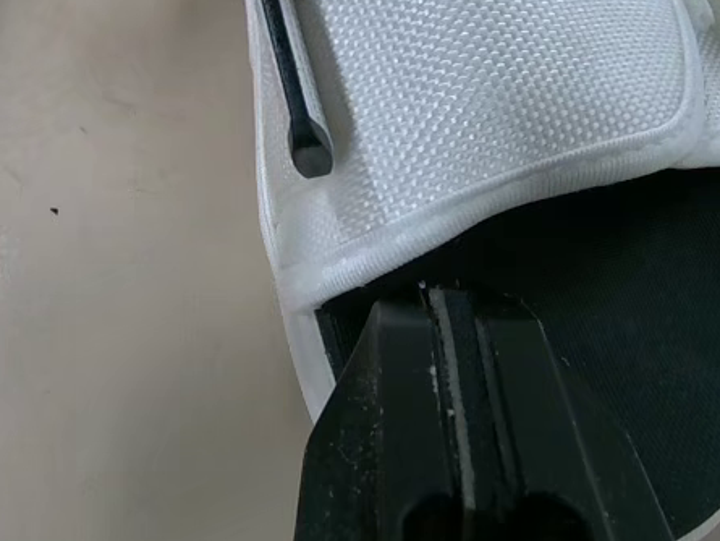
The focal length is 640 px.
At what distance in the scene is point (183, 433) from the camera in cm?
11.4

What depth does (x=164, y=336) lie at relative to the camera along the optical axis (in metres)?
0.123

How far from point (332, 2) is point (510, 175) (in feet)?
0.126

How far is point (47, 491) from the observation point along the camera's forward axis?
4.34 inches

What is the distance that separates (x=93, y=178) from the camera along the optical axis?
0.139 metres

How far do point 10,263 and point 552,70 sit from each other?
0.358 ft

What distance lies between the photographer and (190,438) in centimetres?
11.4

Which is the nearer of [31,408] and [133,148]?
[31,408]

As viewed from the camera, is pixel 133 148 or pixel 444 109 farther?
pixel 133 148

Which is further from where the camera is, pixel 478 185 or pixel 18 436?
pixel 18 436

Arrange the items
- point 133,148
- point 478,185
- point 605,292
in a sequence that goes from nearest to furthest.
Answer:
point 478,185, point 605,292, point 133,148

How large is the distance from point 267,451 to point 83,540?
33mm

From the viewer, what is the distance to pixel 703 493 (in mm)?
102

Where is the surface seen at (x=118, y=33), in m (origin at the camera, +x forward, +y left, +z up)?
(0.160, 0.061, 0.060)

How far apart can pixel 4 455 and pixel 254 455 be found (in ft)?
0.142

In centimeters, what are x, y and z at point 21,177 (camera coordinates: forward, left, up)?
(13.8, 7.3, 2.0)

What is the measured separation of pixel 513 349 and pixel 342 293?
31 millimetres

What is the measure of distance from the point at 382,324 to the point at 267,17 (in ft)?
0.169

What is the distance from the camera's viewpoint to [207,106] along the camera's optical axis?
0.149 m

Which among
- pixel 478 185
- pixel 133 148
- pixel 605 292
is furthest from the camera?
pixel 133 148

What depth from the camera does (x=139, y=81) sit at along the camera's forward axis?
15.2 cm

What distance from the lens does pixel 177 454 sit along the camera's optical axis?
0.371 ft

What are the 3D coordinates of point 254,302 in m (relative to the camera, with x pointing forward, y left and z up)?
(0.126, 0.021, -0.006)
